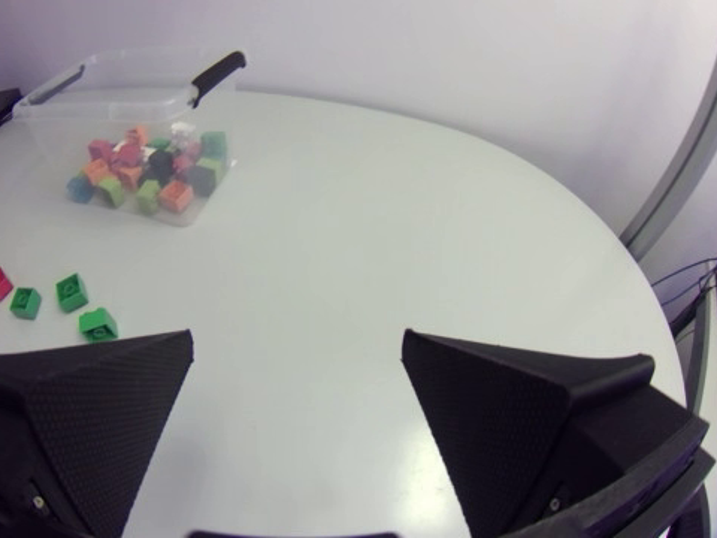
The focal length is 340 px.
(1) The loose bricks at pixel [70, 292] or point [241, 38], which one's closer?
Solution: loose bricks at pixel [70, 292]
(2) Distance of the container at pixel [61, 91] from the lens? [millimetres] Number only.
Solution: 292
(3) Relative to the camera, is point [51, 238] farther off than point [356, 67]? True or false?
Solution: false
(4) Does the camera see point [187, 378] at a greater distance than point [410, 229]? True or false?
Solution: false
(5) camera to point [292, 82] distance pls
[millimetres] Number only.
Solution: 621
